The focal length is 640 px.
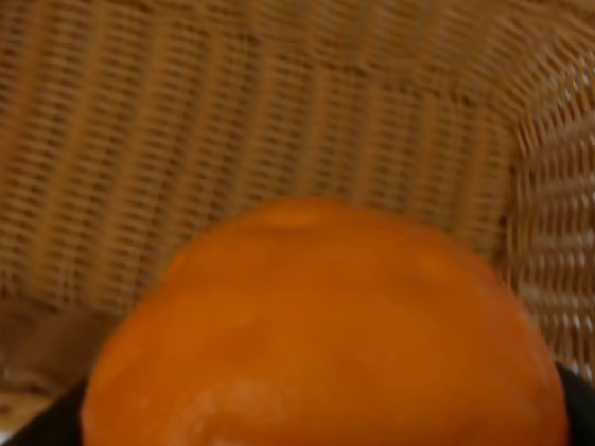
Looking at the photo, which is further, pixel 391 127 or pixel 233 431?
pixel 391 127

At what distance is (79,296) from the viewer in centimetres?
26.4

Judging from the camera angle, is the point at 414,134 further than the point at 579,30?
Yes

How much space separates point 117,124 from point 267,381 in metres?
0.224

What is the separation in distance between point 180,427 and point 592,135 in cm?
23.3

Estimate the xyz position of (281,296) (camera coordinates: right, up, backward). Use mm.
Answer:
(-2, -9, -78)

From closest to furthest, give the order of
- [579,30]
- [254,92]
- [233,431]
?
[233,431] → [579,30] → [254,92]

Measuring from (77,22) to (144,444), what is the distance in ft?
0.774

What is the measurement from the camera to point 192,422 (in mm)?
72

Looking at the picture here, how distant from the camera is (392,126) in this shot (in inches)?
11.46

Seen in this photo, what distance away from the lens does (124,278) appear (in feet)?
0.878

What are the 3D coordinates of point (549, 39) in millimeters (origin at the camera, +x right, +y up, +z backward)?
(99, 72, -255)

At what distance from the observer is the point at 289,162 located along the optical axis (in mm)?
284

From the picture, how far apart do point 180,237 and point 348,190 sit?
7.6cm

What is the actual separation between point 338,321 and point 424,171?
22.3 centimetres

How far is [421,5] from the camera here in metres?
0.252

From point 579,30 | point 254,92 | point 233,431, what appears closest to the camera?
point 233,431

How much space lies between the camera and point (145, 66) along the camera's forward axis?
27.8 cm

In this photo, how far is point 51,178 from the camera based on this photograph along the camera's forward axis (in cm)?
26.9

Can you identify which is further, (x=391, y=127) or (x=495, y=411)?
(x=391, y=127)

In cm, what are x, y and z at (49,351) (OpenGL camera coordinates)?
(-8.9, -4.6, -23.5)

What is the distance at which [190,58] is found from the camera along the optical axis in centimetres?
27.7

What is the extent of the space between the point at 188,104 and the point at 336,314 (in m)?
0.219
